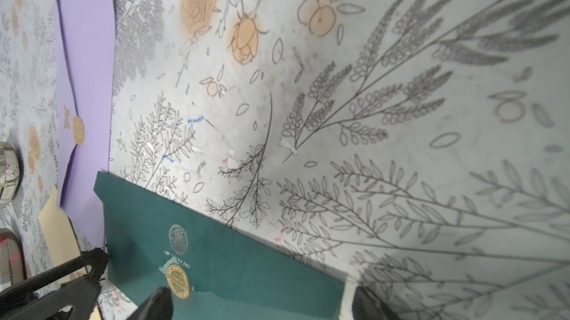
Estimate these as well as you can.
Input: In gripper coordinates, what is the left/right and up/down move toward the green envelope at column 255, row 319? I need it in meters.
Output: left by 0.005, down by 0.041
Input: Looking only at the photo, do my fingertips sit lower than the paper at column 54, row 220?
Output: yes
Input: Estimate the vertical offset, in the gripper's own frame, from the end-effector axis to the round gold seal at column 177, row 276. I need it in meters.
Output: down by 0.049
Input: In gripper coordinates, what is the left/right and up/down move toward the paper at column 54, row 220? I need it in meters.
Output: left by 0.280, down by 0.101
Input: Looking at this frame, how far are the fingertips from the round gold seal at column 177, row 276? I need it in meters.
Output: 0.095
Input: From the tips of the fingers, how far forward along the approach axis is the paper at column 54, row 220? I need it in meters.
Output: 0.176
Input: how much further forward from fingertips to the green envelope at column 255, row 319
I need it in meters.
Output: 0.017
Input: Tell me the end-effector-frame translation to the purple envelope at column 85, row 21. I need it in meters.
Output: left by 0.149, up by 0.108, forward by 0.155
